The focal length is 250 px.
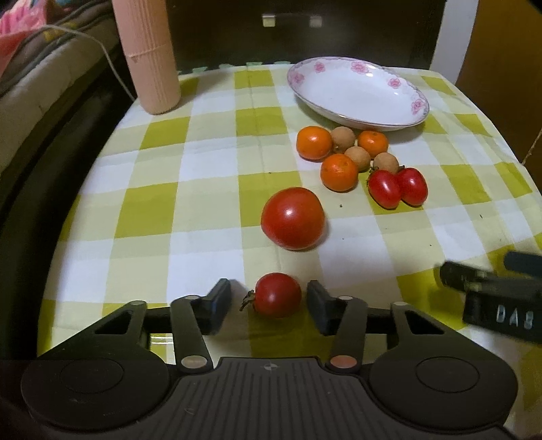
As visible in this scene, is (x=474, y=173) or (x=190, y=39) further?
(x=190, y=39)

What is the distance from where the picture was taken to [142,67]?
21.3cm

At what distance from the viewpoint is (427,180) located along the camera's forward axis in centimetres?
21.7

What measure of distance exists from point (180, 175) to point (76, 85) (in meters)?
0.211

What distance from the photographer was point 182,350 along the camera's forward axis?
0.066 metres

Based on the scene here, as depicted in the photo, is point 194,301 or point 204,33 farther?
point 204,33

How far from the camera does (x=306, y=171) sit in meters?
0.222

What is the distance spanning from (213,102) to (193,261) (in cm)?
21.5

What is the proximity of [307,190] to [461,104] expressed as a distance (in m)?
0.370

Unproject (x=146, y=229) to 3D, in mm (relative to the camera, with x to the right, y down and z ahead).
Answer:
(-99, 1, 186)

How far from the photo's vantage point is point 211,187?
0.692ft

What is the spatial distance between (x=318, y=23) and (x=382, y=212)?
303 millimetres

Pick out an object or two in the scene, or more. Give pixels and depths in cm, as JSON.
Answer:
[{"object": "tall pink ribbed cylinder", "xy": [147, 54], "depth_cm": 20.2}, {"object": "empty white floral plate", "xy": [359, 93], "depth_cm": 28.8}, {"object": "small red tomato", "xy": [278, 294], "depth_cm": 14.0}, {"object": "big red tomato", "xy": [293, 218], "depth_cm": 15.4}]

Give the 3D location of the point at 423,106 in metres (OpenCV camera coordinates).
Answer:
(0.185, -0.148, 0.238)

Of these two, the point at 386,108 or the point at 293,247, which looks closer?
the point at 293,247

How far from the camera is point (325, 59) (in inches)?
11.68

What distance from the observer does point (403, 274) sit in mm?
168

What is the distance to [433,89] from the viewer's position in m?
0.312
